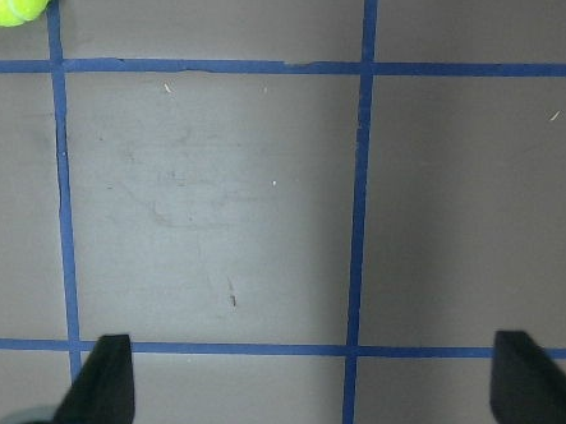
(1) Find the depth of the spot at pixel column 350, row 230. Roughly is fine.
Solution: That's 50 centimetres.
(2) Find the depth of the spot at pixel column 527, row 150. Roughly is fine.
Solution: 48 centimetres or so.
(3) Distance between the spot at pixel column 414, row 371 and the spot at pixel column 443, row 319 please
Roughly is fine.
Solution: Roughly 5 centimetres in a straight line.
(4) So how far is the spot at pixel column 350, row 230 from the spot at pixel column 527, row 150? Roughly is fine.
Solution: approx 15 centimetres
